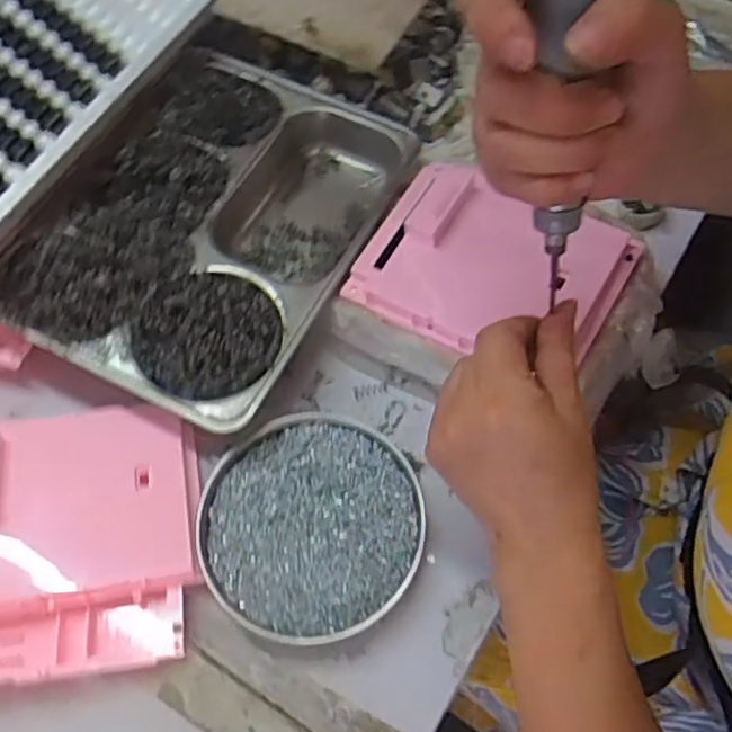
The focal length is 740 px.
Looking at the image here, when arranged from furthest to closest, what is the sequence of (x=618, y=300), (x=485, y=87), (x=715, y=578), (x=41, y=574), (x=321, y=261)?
(x=321, y=261) → (x=618, y=300) → (x=41, y=574) → (x=715, y=578) → (x=485, y=87)

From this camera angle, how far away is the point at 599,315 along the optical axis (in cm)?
47.7

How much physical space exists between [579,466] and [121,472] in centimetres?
28.6

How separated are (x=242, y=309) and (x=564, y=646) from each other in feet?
0.912

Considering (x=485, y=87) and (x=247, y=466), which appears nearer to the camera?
(x=485, y=87)

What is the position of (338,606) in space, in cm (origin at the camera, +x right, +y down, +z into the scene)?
(-1.6, 13.9, 42.5)

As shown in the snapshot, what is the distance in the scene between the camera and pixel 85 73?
53.3 cm

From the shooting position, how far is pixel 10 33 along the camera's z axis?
51.4 cm

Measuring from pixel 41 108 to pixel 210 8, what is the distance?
0.531 feet

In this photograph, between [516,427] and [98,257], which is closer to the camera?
[516,427]

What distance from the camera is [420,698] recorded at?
42.1 centimetres

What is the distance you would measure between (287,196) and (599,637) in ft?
1.323

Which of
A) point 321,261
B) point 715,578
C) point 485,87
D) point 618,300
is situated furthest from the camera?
point 321,261

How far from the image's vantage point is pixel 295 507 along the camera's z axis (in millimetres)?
461

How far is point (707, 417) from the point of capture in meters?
0.534

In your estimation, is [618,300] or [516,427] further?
[618,300]

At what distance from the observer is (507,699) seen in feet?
1.692

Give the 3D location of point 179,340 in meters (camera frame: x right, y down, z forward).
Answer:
(-0.119, -0.016, 0.471)

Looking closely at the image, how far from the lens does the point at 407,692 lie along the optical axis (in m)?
0.423

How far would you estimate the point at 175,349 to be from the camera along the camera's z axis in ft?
1.547

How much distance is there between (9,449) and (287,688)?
0.738 feet

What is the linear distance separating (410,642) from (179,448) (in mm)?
190

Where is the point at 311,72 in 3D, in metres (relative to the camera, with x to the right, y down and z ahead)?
(-0.044, -0.239, 0.599)
